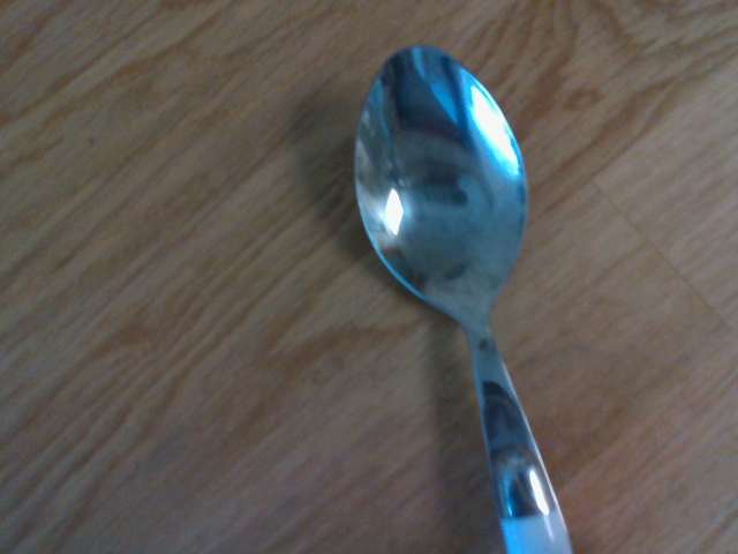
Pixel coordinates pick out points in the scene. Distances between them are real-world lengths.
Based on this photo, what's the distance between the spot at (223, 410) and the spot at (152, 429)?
0.7 in

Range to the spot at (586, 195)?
7.2 in

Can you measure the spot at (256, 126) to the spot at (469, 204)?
2.5 in

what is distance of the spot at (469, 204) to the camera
6.7 in

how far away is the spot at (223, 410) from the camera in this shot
7.0 in

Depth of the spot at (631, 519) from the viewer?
6.7 in

